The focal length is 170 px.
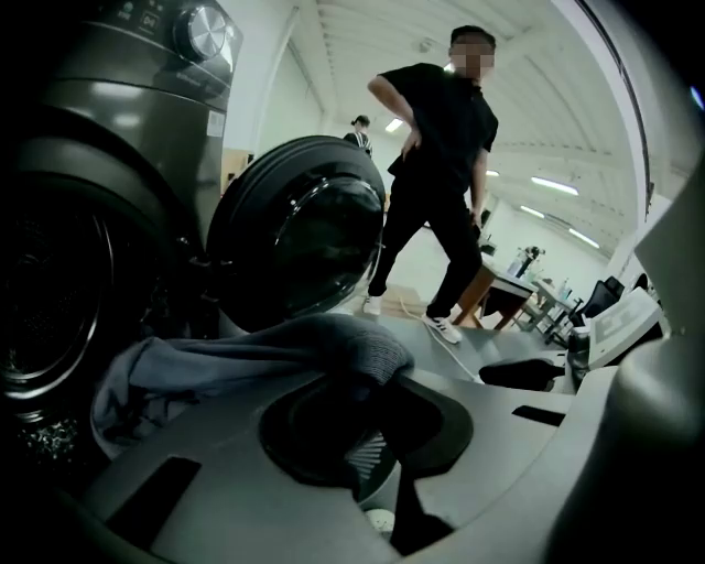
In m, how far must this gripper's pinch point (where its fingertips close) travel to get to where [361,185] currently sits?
0.30

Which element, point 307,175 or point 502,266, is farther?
point 502,266

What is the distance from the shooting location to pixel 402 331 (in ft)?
2.94

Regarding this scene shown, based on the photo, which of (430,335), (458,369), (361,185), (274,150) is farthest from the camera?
(430,335)

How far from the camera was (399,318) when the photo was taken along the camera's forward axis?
38.61 inches

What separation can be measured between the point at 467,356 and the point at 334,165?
3.663 feet

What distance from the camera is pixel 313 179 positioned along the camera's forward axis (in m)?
0.22

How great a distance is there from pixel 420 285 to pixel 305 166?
179.7 centimetres

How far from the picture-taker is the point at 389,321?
94.3 cm

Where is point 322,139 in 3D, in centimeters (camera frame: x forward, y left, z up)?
(20.9, 5.3, 22.0)

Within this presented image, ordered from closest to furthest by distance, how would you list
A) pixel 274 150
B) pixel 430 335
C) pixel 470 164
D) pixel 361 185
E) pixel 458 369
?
pixel 274 150, pixel 361 185, pixel 470 164, pixel 458 369, pixel 430 335

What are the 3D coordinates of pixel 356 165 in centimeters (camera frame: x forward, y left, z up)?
(27.1, 0.1, 21.4)

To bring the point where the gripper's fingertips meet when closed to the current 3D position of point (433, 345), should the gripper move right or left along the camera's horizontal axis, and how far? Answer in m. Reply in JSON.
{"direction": "right", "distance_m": 0.423}

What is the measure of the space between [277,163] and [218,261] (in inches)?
6.23

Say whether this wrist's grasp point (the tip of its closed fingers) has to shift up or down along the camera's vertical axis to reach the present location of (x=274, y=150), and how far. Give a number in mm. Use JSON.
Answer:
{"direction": "up", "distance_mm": 230}

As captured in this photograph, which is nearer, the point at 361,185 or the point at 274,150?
the point at 274,150

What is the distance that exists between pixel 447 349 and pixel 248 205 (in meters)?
1.06

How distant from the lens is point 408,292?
60.27 inches

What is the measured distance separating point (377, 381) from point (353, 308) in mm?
996

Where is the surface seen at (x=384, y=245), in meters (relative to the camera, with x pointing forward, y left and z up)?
(0.900, -0.155, 0.203)

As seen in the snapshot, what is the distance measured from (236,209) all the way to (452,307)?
104.7 centimetres

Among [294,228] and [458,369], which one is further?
[458,369]

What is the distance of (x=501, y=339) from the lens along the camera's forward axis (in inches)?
42.26

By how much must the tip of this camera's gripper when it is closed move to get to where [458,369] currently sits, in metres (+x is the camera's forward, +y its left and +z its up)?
(0.637, -0.532, -0.413)

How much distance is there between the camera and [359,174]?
28.5 centimetres

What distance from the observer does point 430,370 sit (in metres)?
0.71

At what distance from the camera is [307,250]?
0.904 feet
